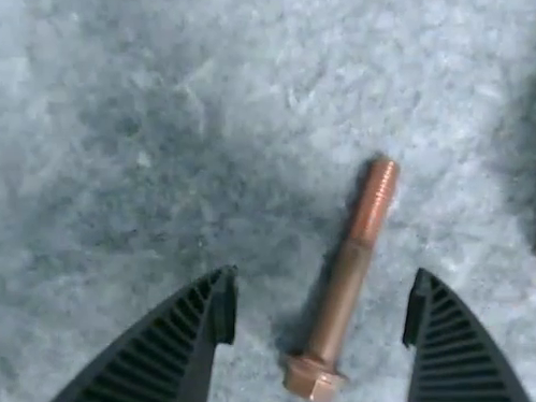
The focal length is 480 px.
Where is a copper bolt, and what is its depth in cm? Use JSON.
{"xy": [313, 378], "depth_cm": 13.3}
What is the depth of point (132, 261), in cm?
15.0
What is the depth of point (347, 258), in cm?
14.3
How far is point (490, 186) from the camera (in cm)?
15.1
